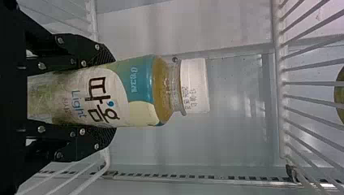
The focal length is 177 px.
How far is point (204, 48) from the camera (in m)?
0.266
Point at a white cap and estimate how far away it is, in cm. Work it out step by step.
Location: (195, 86)
Edges: (192, 58), (196, 112)
Span in the image = √((196 − 192)² + (112 − 58)²) = 54 px
Actual span ≈ 3.6 cm
Distance from the camera = focal length × actual span ÷ span in the image = 177 × 3.6 ÷ 54 = 11.8 cm
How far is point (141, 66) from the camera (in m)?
0.112
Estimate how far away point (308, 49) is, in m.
0.172
